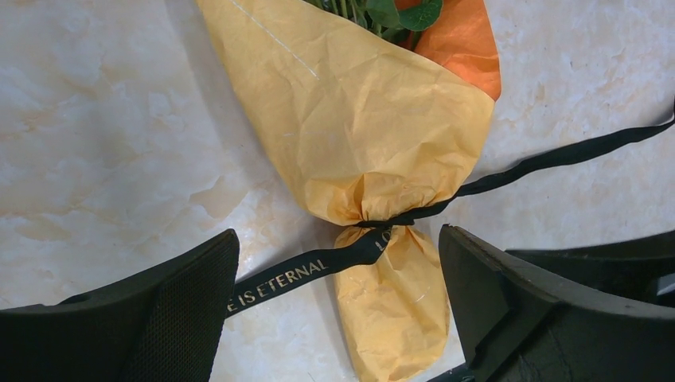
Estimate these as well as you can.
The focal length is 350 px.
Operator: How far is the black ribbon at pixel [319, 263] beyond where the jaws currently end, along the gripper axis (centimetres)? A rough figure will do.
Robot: 5
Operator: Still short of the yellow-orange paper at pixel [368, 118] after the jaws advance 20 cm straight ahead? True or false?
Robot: false
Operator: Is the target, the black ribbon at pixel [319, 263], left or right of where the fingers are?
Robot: left
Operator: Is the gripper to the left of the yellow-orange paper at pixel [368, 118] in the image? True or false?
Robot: true
